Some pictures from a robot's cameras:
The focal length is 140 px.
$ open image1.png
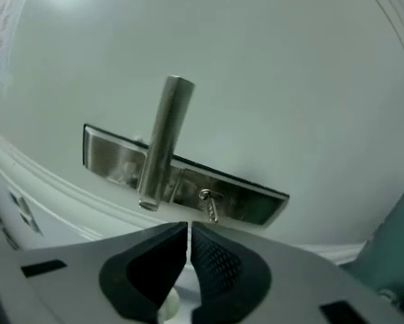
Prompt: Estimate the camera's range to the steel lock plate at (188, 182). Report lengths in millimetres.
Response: 179 mm

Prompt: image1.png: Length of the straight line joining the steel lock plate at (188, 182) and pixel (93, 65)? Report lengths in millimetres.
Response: 196 mm

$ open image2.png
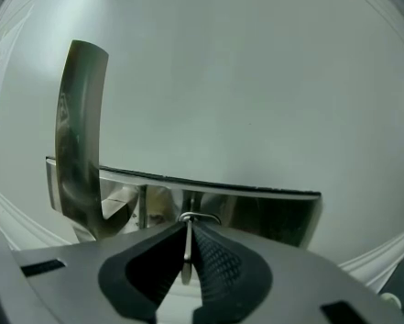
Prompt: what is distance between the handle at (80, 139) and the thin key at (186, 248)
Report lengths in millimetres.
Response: 111 mm

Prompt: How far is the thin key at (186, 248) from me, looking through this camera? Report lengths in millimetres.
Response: 106 mm

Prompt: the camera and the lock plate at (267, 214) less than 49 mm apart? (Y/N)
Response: N

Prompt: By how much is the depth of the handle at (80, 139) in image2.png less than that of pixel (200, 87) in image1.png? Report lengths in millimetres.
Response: 80 mm

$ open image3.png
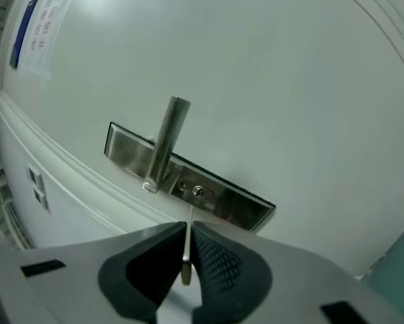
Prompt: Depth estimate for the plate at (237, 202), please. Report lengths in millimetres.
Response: 221 mm

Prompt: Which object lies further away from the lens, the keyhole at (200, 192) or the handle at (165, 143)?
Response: The keyhole

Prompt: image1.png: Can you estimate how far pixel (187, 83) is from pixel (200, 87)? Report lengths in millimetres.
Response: 64 mm

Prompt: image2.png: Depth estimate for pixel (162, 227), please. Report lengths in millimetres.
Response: 95 mm

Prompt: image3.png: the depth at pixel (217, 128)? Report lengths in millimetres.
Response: 195 mm

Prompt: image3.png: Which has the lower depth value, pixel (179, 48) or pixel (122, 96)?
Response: Pixel (179, 48)

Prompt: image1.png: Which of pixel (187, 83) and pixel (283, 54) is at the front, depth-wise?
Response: Pixel (187, 83)

